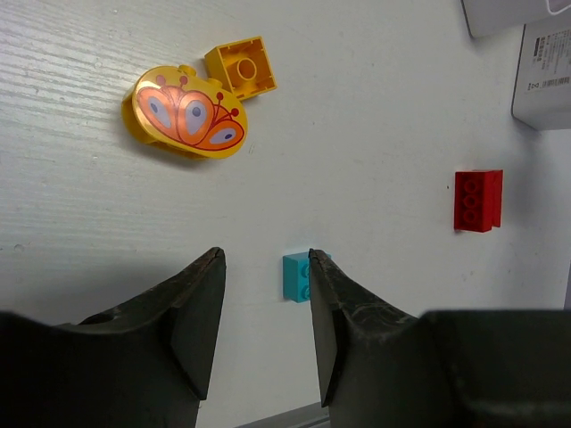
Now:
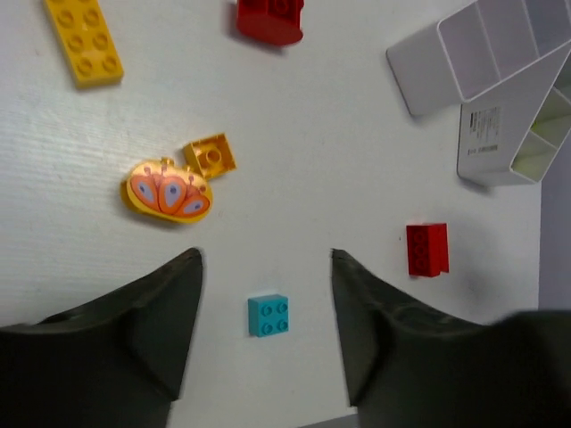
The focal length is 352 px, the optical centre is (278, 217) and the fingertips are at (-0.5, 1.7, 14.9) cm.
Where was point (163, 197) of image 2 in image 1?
[184, 121]
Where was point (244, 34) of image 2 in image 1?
out of view
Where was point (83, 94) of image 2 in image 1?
out of view
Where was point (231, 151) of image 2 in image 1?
[269, 63]
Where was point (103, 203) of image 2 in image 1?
[99, 129]
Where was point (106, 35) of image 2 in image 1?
out of view
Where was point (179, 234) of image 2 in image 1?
[202, 176]
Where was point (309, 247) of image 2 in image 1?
[351, 195]
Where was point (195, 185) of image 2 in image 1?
[225, 107]
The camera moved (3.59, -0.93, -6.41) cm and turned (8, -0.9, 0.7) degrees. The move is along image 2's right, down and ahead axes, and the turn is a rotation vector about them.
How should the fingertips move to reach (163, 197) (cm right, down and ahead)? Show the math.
In image 1: (184, 121)
Lens distortion: small
Without the rotation = (184, 121) rotated by (-8, 0.9, -0.7) degrees = (192, 174)
Disparity in x = 192 - 163 = 29 px
Pixels from centre = 192 - 278 = -86 px
Depth = (focal length * move right - pixels from centre * move ahead) / disparity = (352 * 3.59 - (-86) * (-6.41)) / 29 = (1263.68 - 551.26) / 29 = 712.42 / 29 = 24.6 cm
Right of the camera = (x - centre x) * depth / focal length = (163 - 278) * 24.6 / 352 = -8.0 cm
Down from the camera = (y - centre y) * depth / focal length = (197 - 217) * 24.6 / 352 = -1.4 cm
From the fingertips = (right, down, depth) - fingertips = (-8.0, -1.4, 24.6) - (-0.5, 1.7, 14.9) = (-7.5, -3.1, 9.7) cm
Between the fingers? no
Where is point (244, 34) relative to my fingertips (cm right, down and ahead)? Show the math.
In image 1: out of view, so can't triangulate
Depth ≈ 32.1 cm
Right of the camera ≈ -3.1 cm
Down from the camera ≈ -16.9 cm
From the fingertips = (right, down, depth) - fingertips = (-3.1, -16.9, 32.1) - (-0.5, 1.7, 14.9) = (-2.6, -18.6, 17.2) cm
Between the fingers? no
